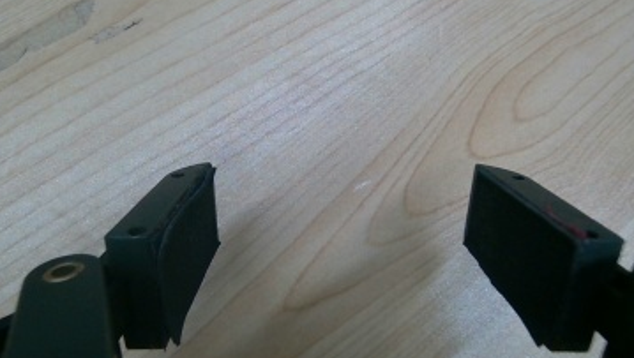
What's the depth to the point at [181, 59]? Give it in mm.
The point at [181, 59] sits about 127 mm away.
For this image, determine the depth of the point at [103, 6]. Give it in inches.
Estimated at 5.1 in.
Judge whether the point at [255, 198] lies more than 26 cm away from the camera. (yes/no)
No.
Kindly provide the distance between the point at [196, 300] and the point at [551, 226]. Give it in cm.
Just about 8.9 cm.
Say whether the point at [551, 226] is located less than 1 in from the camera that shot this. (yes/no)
No.
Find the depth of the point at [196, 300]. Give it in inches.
About 4.2 in.
